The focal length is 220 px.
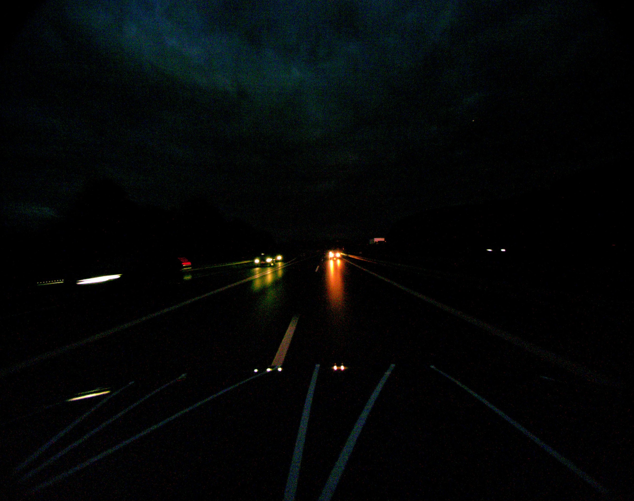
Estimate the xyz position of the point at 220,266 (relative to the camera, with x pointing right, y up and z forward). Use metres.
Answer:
(-9.74, -1.38, 22.18)

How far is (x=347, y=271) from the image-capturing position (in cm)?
1648

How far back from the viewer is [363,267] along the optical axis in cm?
1993

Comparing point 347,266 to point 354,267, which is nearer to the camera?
point 354,267

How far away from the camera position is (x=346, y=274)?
15134 millimetres

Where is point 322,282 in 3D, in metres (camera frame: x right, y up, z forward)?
(0.25, -1.54, 11.54)

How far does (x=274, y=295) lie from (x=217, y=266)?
15.2 metres

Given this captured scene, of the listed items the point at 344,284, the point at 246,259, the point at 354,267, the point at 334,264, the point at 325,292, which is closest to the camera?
the point at 325,292

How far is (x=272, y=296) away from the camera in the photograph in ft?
27.7

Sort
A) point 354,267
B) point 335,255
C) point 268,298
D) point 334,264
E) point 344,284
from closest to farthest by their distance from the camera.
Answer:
point 268,298 → point 344,284 → point 354,267 → point 334,264 → point 335,255

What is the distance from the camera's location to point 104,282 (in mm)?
6501

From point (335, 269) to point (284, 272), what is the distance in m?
4.27

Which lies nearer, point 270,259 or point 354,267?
point 354,267

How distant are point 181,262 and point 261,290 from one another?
4.01 m

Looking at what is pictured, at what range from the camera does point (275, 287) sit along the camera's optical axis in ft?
34.6

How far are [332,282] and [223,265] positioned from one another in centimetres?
1577

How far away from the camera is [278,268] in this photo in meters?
21.4

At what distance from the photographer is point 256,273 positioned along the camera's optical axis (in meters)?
17.4

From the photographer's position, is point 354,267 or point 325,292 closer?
point 325,292

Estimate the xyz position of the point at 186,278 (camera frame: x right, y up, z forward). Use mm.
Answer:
(-6086, -1171, 10239)

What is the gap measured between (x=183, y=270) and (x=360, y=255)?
20759mm

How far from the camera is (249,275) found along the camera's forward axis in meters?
16.3

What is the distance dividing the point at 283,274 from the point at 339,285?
22.3ft
